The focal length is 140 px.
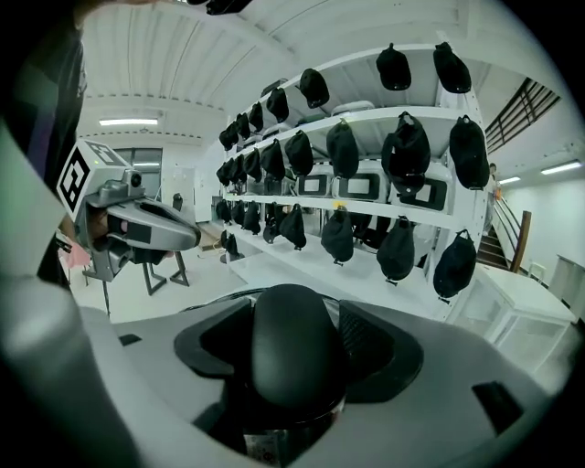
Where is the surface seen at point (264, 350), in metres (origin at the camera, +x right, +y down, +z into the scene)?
(-0.018, 0.077, 0.074)

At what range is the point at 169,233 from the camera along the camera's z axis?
0.374 ft

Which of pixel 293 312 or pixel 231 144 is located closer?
pixel 293 312

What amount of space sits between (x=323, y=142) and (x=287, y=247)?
802 millimetres

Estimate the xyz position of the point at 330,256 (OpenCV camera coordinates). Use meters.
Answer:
(0.277, 0.158, 0.949)

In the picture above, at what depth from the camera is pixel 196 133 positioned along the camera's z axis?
2.94 meters

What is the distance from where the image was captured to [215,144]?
3.39m

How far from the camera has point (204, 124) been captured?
2612 mm

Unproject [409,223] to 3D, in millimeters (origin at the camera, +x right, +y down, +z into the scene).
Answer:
(430, -39, 413)

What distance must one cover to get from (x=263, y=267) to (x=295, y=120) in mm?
1674

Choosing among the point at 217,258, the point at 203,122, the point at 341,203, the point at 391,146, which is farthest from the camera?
the point at 203,122

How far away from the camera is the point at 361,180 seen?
0.69m

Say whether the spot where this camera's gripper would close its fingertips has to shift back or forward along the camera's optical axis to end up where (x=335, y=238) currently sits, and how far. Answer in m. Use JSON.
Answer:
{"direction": "forward", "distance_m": 0.467}

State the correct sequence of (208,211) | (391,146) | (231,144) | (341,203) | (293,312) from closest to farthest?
1. (293,312)
2. (391,146)
3. (341,203)
4. (231,144)
5. (208,211)

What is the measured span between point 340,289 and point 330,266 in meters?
0.17

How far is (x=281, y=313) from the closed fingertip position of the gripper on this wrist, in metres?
0.01

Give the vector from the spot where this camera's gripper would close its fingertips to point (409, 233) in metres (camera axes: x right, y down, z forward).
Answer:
(0.418, -0.055, 0.289)

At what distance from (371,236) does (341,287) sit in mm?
963

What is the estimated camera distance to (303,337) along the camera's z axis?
0.08 m

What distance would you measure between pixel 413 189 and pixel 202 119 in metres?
4.14

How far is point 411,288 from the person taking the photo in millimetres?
589

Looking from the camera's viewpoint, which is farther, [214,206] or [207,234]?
[214,206]

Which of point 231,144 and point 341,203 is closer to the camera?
point 341,203

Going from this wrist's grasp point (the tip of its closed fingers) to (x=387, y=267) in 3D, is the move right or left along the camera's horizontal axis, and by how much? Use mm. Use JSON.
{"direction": "right", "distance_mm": 380}

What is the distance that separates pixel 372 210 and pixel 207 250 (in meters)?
2.68

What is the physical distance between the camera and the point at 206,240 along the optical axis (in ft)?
8.56

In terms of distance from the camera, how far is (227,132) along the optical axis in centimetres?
113.8
